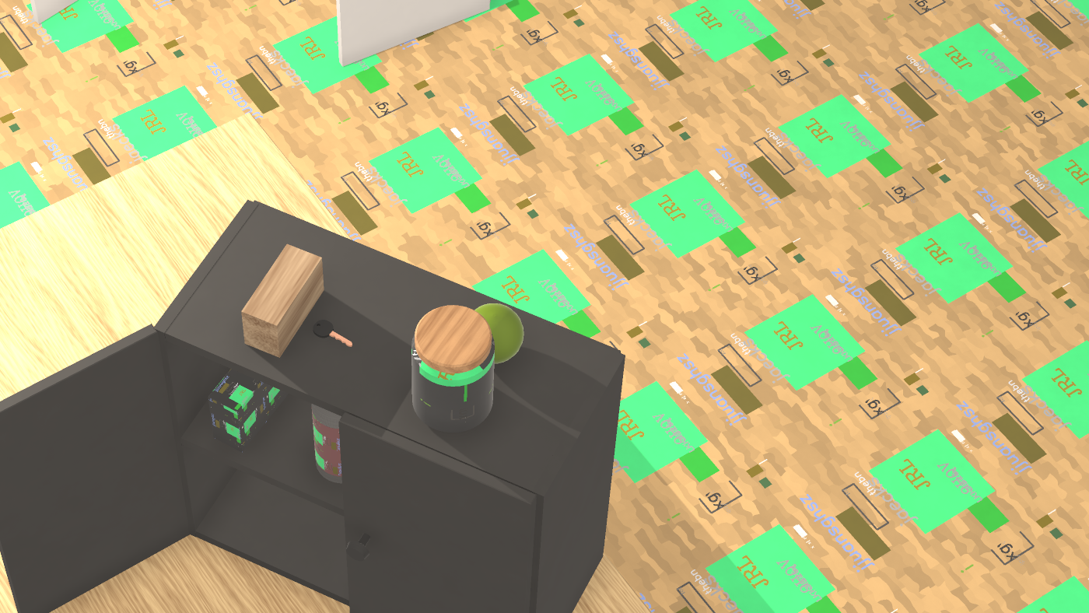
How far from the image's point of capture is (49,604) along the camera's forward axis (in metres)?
2.88

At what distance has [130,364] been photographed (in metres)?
2.63

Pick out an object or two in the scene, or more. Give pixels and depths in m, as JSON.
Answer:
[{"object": "block", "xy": [282, 300], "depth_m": 2.578}]

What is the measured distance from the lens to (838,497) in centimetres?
381.1

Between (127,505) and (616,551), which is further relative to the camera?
(616,551)

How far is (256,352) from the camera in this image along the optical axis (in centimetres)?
260.8

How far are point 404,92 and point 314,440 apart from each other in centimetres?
166.5

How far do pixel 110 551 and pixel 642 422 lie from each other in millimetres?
1225

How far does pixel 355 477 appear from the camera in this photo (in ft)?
8.64

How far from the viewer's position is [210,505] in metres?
2.97

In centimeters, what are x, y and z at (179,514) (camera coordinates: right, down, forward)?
(-45.3, 25.8, 291.9)

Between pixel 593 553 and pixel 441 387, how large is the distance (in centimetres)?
51.0

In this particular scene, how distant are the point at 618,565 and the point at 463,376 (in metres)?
1.31

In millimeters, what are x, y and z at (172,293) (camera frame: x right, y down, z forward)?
(-506, -17, 3197)

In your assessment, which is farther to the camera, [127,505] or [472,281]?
[472,281]

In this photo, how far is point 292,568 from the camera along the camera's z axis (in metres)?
2.93

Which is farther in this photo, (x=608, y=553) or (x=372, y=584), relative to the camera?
(x=608, y=553)

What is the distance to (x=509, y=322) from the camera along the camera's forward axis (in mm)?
2570
